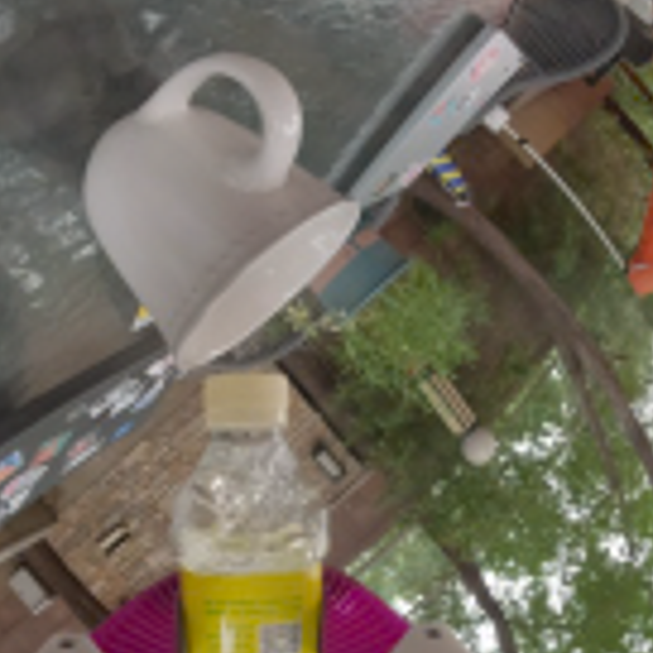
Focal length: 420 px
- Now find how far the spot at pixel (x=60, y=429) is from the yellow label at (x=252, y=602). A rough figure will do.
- about 0.3 m
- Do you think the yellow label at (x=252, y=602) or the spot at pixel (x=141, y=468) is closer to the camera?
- the yellow label at (x=252, y=602)
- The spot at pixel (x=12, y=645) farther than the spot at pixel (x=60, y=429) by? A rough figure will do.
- about 2.1 m
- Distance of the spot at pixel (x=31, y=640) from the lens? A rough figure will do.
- about 2.5 m
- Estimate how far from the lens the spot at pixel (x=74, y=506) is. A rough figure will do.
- about 2.9 m
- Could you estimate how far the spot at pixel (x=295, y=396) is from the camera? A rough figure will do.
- about 3.4 m
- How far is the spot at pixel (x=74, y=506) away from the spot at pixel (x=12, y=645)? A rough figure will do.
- about 2.0 m
